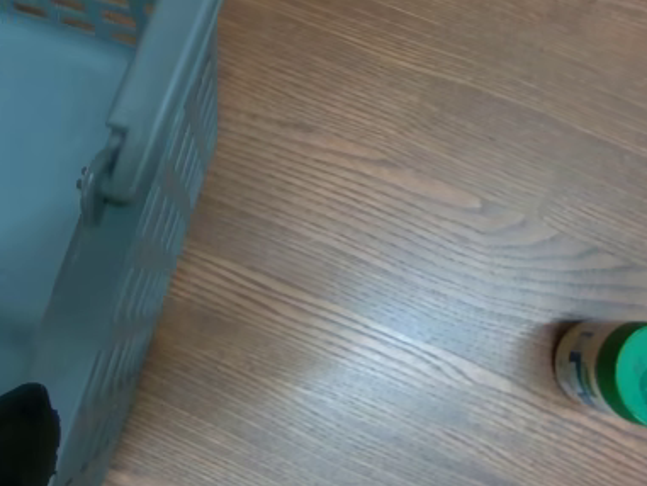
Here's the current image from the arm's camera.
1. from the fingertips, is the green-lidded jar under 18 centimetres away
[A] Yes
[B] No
B
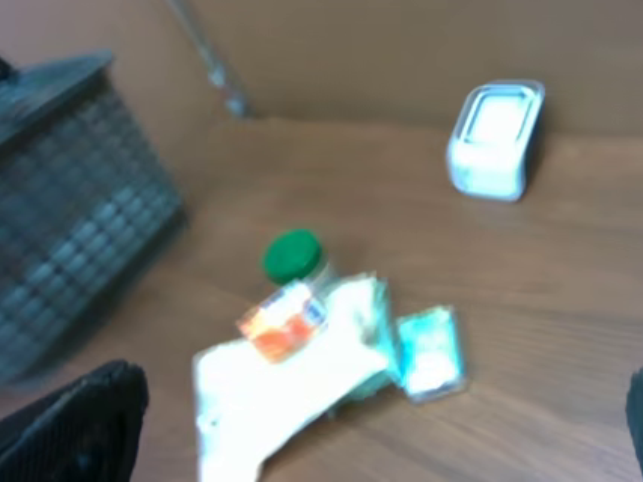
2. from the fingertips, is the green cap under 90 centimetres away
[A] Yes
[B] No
A
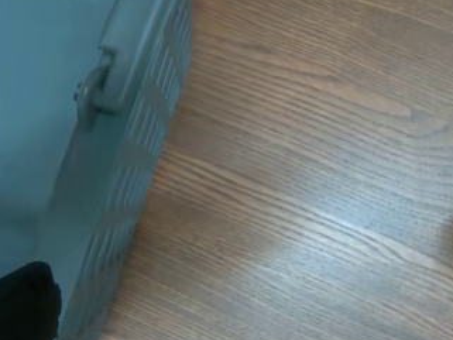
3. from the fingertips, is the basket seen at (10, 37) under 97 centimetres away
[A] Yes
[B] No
A
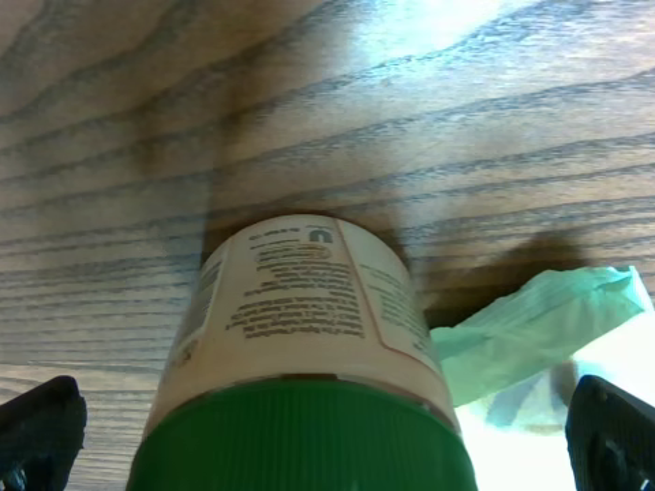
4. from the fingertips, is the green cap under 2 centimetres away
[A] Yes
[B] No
B
